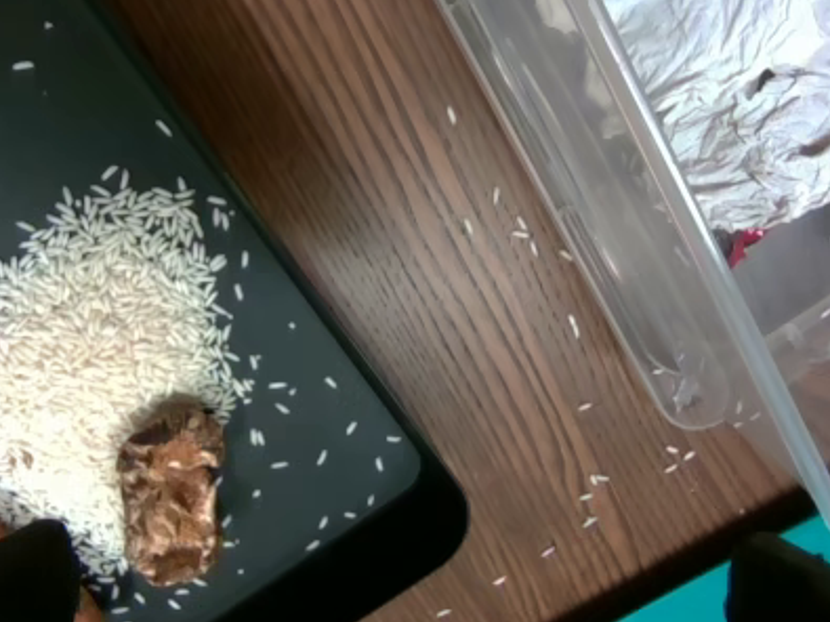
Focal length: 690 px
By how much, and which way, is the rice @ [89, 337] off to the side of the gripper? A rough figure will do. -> left by 113 millimeters
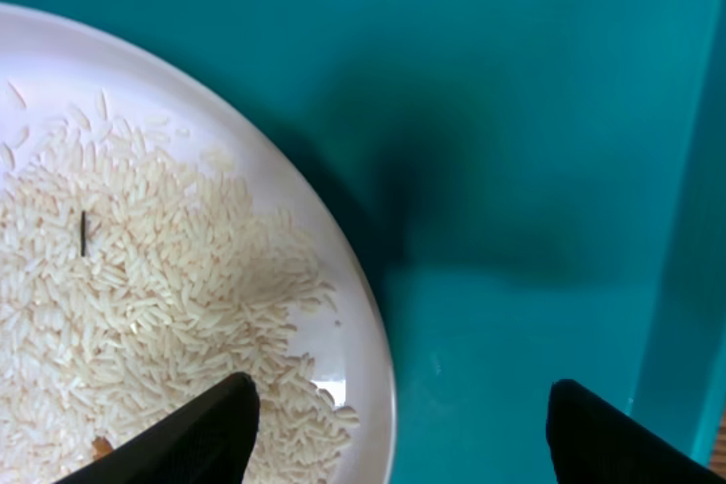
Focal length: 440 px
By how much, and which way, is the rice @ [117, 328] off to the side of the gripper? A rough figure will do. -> left by 77 millimeters
